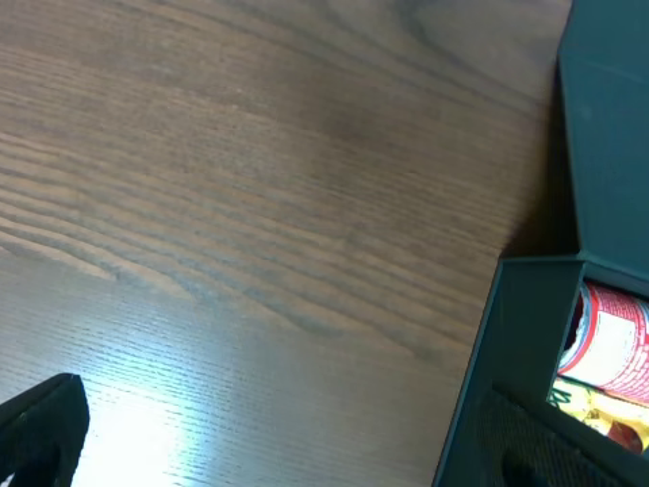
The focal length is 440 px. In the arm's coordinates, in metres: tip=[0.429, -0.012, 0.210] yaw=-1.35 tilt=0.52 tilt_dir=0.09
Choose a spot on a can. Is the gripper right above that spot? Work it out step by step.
Can: pixel (634, 353)
Spot straight below the gripper: (254, 310)
Offset right in the image ≈ 0.219 m
Offset up in the image ≈ -0.017 m
Image right, in the arm's axes = (cos(yaw), sin(yaw)) = (cos(-1.35), sin(-1.35)) = (0.219, -0.976)
Image up, in the arm's axes = (-sin(yaw), cos(yaw)) = (0.976, 0.219)
Move = offset right × image right + offset up × image up = 0.219 × (0.219, -0.976) + (-0.017) × (0.976, 0.219) = (0.031, -0.217) m
Goal = tip + move = (0.429, -0.012) + (0.031, -0.217) = (0.460, -0.229) m
Length of the move = √(0.031² + (-0.217)²) = 0.219 m
Lined up (within 0.02 m)? 0.219 ≥ 0.02, so no
